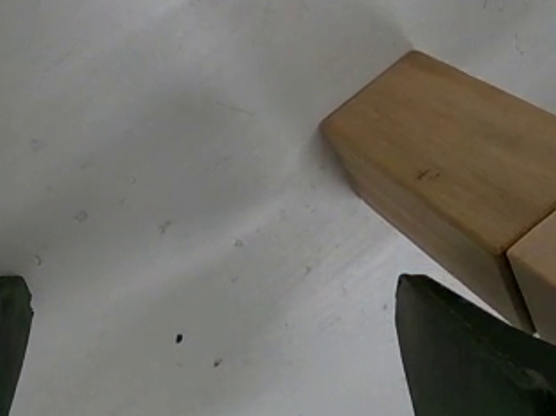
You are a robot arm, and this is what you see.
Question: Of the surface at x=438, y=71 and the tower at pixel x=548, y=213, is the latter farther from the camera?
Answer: Nope

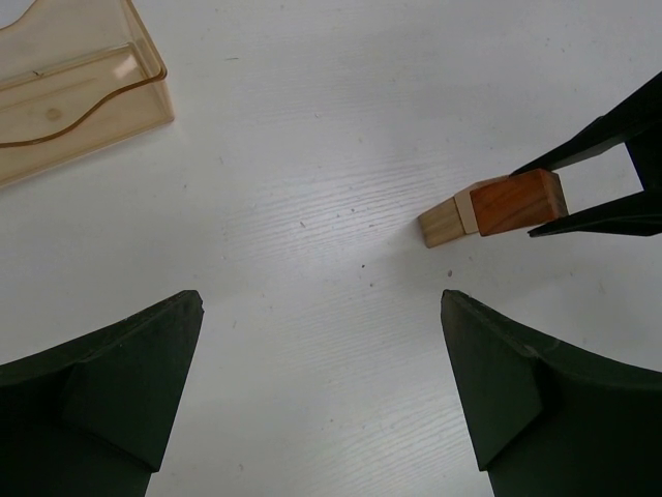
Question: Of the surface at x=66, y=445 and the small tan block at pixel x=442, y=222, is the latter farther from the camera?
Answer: Yep

